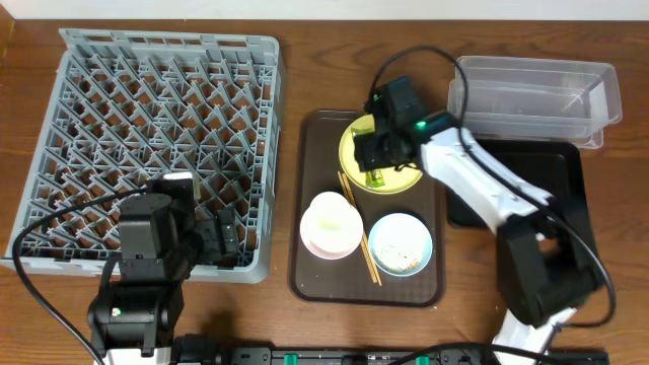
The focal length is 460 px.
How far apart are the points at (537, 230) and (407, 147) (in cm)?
20.8
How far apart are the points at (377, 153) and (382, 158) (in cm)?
1.2
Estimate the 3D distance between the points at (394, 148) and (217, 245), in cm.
31.1
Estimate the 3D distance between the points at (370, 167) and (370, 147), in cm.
3.5
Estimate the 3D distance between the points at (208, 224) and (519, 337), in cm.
42.9
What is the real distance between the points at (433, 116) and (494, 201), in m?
0.18
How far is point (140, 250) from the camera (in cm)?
50.8
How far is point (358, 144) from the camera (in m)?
0.81
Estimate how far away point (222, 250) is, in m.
0.65
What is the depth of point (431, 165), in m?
0.61
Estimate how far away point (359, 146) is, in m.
0.81
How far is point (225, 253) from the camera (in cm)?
66.8
